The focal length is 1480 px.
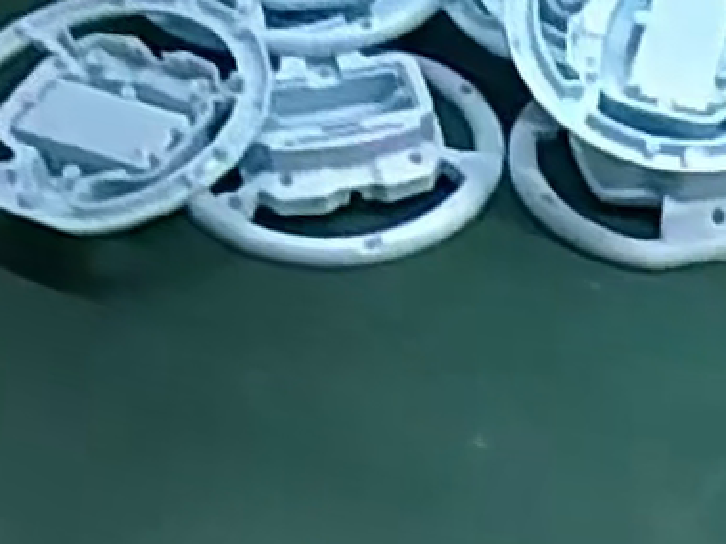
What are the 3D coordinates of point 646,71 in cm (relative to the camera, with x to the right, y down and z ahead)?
(8.7, -6.1, 45.3)

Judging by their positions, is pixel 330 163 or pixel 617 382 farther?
pixel 330 163

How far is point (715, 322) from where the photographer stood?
42.6 cm

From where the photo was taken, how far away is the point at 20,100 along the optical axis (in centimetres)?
49.2

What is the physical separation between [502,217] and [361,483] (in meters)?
0.109

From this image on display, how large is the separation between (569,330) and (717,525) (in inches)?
3.02

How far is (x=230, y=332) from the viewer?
44.4cm

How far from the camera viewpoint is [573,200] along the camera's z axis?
464 mm

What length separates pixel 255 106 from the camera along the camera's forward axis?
1.544 feet

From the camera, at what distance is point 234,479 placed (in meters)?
0.400

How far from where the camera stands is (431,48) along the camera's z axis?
511 mm

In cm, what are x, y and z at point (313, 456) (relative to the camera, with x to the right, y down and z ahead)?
(-1.4, 5.1, 40.7)

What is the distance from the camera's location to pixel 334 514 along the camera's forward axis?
392 millimetres

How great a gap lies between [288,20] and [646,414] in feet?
0.630

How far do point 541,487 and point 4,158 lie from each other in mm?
204

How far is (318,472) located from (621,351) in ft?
0.305

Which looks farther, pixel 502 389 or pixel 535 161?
pixel 535 161

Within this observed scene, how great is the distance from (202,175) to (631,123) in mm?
129

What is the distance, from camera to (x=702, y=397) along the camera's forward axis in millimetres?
405

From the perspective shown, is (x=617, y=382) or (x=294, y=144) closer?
(x=617, y=382)

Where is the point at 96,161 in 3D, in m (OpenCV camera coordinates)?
(-0.083, -0.034, 0.473)
